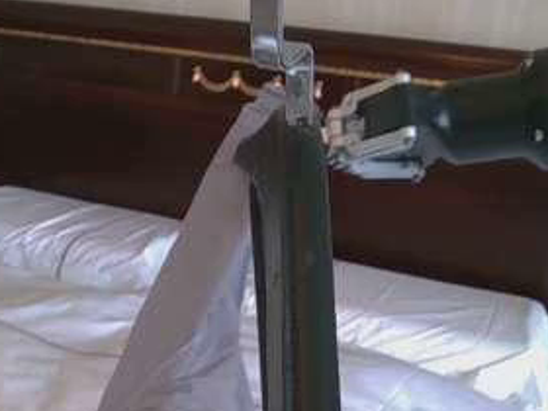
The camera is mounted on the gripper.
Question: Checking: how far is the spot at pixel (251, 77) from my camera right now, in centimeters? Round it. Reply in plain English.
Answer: The camera sees the spot at pixel (251, 77) at a depth of 196 centimeters.

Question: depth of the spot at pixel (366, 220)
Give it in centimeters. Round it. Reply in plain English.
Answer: The distance from the camera to the spot at pixel (366, 220) is 191 centimeters.

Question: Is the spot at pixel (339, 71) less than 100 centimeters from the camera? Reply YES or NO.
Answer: NO

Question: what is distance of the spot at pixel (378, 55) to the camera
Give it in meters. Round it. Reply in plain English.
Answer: The spot at pixel (378, 55) sits 1.83 meters from the camera.

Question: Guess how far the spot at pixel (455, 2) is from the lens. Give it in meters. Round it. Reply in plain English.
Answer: From the viewpoint of this photo, the spot at pixel (455, 2) is 1.81 meters away.

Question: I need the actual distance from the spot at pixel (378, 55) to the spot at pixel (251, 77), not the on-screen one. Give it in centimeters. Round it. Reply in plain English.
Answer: A string stretched from the spot at pixel (378, 55) to the spot at pixel (251, 77) would measure 33 centimeters.

